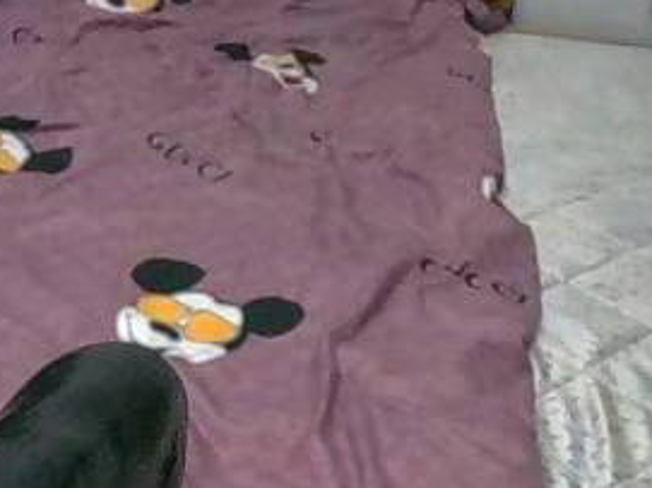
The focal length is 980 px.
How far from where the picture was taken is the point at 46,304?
0.702 meters

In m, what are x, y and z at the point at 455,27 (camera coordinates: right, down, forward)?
(0.161, -0.263, 1.220)

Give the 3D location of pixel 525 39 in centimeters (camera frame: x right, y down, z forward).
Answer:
(26.3, -26.7, 129.7)

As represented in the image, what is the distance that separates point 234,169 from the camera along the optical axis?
34.63 inches

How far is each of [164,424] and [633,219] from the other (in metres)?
0.849

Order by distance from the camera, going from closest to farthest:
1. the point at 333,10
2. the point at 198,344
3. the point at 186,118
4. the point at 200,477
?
the point at 200,477
the point at 198,344
the point at 186,118
the point at 333,10

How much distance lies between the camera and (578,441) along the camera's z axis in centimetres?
62.2

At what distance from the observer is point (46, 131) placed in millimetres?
924

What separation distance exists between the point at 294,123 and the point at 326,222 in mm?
183

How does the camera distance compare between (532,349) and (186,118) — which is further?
(186,118)

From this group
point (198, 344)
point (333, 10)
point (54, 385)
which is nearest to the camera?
point (54, 385)

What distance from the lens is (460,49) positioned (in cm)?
118.0

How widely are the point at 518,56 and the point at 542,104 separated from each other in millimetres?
148

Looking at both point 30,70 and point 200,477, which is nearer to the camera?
point 200,477

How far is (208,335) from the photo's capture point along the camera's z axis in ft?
2.225

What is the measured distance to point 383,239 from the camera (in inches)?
31.00

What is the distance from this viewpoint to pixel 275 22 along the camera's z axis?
115.9cm

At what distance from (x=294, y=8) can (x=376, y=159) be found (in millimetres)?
353

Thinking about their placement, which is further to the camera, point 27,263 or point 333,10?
point 333,10

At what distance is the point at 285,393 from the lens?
24.49 inches

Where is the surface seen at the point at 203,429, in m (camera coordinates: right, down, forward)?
(-0.073, 0.112, 0.593)

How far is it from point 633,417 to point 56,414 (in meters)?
0.616

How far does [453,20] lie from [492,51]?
6.5 cm
